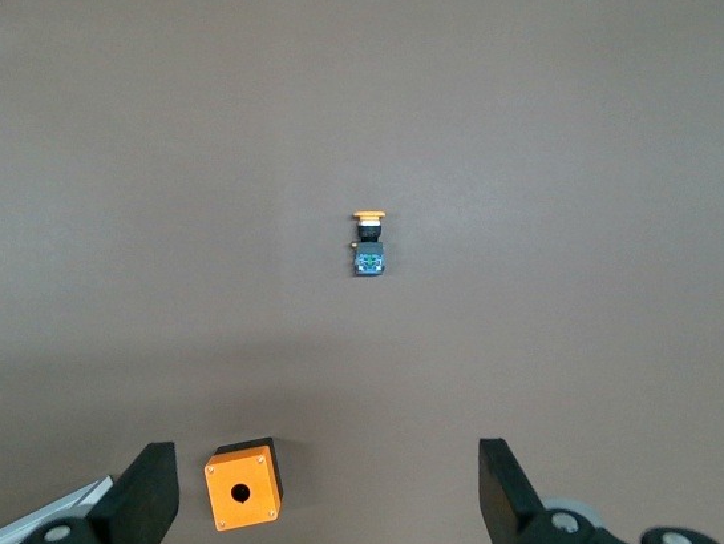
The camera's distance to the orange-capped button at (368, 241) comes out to 62.5 centimeters.
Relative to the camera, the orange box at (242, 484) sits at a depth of 59.9 centimeters.
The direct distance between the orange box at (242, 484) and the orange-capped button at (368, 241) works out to 32.1 centimeters.
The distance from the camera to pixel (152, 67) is 63.4 centimeters.
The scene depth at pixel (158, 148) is 63.8 centimeters.
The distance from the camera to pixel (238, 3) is 63.3 centimeters.
